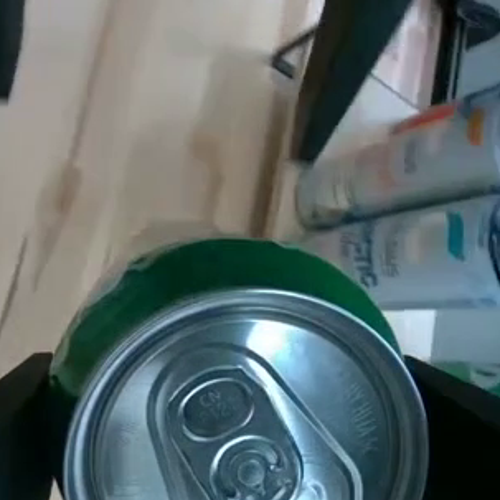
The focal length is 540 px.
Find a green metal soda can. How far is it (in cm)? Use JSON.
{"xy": [246, 472], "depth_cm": 7.9}
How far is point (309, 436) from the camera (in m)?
0.080
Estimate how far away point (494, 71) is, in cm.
225.0
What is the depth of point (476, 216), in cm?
26.3
